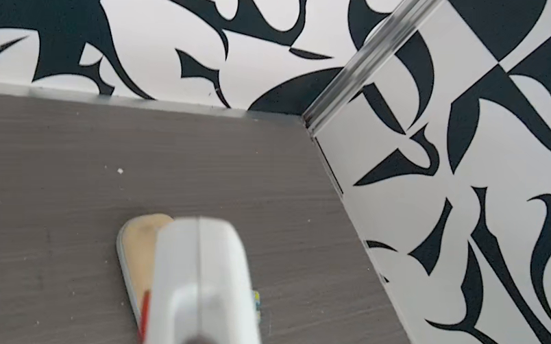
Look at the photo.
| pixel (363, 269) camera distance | 75.7 centimetres. |
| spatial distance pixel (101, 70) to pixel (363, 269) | 48.5 centimetres. |
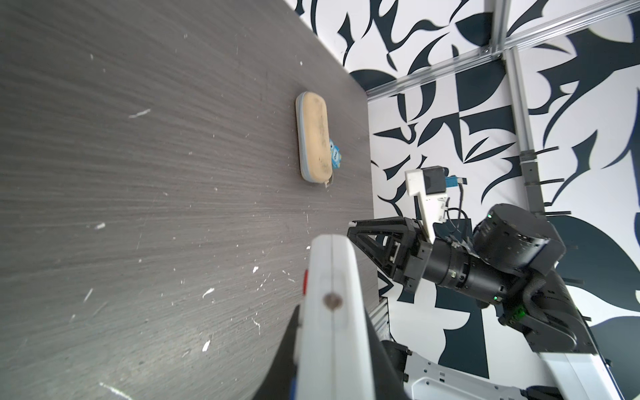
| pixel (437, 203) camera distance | 28.2 centimetres. |
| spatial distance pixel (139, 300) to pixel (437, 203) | 34.9 centimetres. |
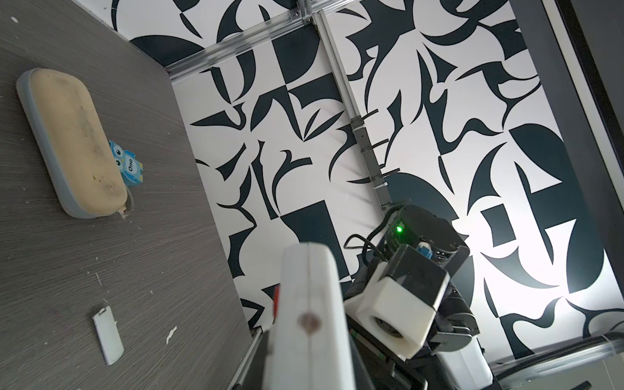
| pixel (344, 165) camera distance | 76.9 centimetres. |
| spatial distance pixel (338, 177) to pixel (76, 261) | 58.5 centimetres. |
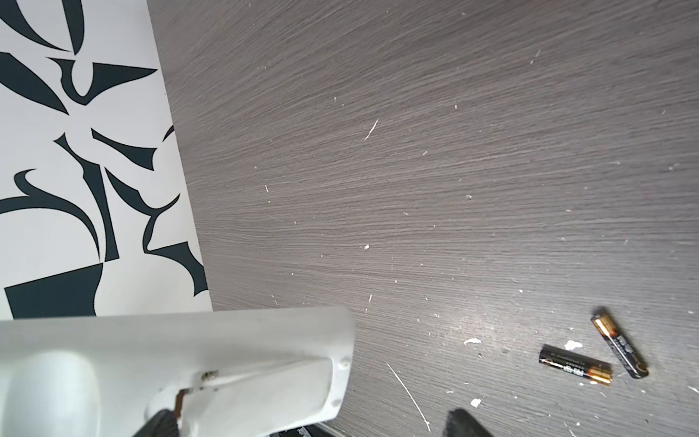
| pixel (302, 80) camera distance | 38.4 centimetres. |
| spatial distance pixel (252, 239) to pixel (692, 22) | 47.3 centimetres. |
